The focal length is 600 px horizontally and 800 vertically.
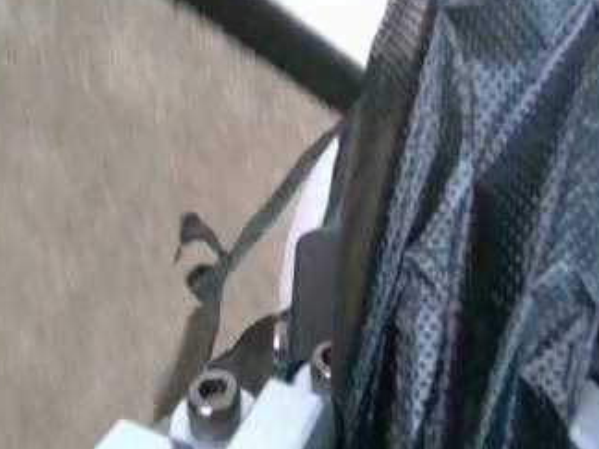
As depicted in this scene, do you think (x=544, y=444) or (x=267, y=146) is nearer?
(x=544, y=444)

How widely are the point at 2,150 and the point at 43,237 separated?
0.168ft

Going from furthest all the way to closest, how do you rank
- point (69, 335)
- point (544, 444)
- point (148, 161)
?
point (148, 161) → point (69, 335) → point (544, 444)

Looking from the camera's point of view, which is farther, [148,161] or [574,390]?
[148,161]

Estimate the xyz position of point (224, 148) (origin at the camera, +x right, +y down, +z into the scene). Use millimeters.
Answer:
(-62, -48, 508)

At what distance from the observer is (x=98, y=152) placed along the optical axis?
0.444 metres

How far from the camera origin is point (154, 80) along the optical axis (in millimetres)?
488

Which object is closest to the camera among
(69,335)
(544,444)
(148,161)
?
(544,444)

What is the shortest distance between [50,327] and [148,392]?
71 millimetres

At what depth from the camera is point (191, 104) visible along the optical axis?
0.503m

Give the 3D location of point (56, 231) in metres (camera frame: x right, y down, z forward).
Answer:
(-0.163, 0.004, 0.410)

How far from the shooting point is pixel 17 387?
1.213ft

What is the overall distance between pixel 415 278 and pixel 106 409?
35.4 cm

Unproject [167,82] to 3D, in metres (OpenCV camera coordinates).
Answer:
(-0.107, -0.087, 0.494)

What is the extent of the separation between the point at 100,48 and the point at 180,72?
0.214ft

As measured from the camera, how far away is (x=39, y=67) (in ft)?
1.431

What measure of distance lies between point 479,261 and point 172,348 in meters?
0.378

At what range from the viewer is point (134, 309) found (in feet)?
1.399

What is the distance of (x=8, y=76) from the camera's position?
421 millimetres

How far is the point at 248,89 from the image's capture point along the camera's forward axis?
1.772 ft

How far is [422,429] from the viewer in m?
0.079

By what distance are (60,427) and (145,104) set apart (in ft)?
0.643

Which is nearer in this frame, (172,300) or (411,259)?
(411,259)
